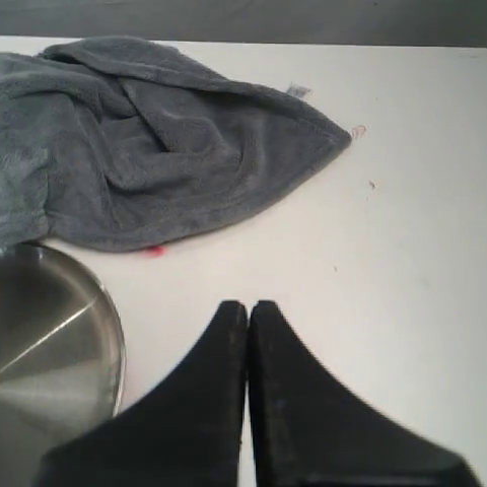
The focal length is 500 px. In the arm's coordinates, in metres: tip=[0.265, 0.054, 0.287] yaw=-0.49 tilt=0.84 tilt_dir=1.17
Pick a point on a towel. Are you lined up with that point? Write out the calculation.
Towel: pixel (121, 142)
Where the gripper would land if it went straight down: (271, 447)
Offset right in the image ≈ -0.155 m
Offset up in the image ≈ 0.295 m
Image right, in the arm's axes = (cos(yaw), sin(yaw)) = (cos(-0.49), sin(-0.49)) = (0.882, -0.471)
Image up, in the arm's axes = (-sin(yaw), cos(yaw)) = (0.471, 0.882)
Move = offset right × image right + offset up × image up = -0.155 × (0.882, -0.471) + 0.295 × (0.471, 0.882) = (0.002, 0.333) m
Target = tip + move = (0.265, 0.054) + (0.002, 0.333) = (0.267, 0.387) m
Length of the move = √(0.002² + 0.333²) = 0.333 m
Lined up (within 0.02 m)? 0.333 ≥ 0.02, so no
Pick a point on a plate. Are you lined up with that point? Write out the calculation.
Plate: pixel (4, 345)
Where the gripper would land if it went straight down: (271, 447)
Offset right in the image ≈ -0.231 m
Offset up in the image ≈ 0.081 m
Image right, in the arm's axes = (cos(yaw), sin(yaw)) = (cos(-0.49), sin(-0.49)) = (0.882, -0.471)
Image up, in the arm's axes = (-sin(yaw), cos(yaw)) = (0.471, 0.882)
Move = offset right × image right + offset up × image up = -0.231 × (0.882, -0.471) + 0.081 × (0.471, 0.882) = (-0.166, 0.180) m
Target = tip + move = (0.265, 0.054) + (-0.166, 0.180) = (0.099, 0.234) m
Length of the move = √((-0.166)² + 0.180²) = 0.245 m
Lined up (within 0.02 m)? 0.245 ≥ 0.02, so no
